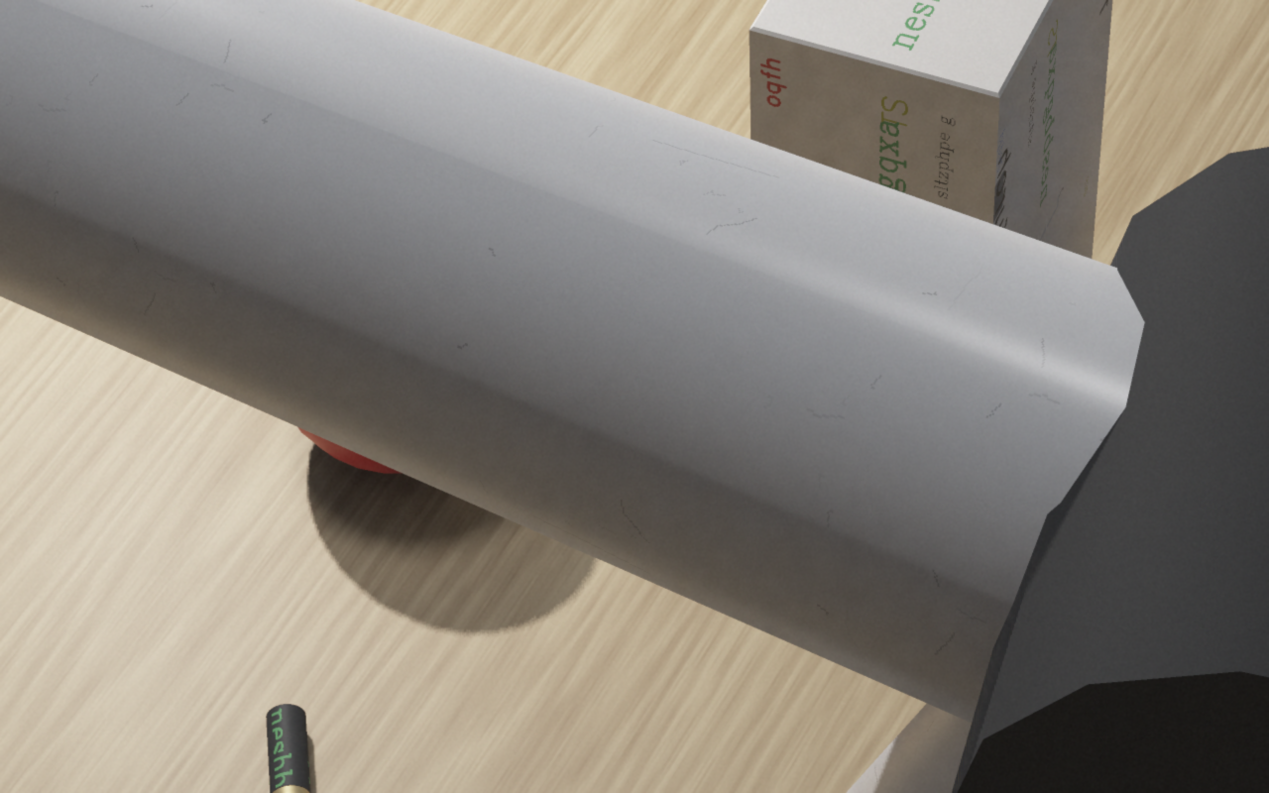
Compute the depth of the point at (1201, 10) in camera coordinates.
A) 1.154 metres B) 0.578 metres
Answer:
A
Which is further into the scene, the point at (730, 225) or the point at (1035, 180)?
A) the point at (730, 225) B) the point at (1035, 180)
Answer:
B
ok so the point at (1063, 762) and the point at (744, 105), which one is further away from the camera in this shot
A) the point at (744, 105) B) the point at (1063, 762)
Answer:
A
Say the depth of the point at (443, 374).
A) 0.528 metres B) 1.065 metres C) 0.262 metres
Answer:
A
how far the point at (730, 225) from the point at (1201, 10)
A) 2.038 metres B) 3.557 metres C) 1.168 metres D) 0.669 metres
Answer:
D
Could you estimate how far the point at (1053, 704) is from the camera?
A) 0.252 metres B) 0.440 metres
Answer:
B
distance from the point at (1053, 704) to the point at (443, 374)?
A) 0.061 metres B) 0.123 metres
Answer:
B
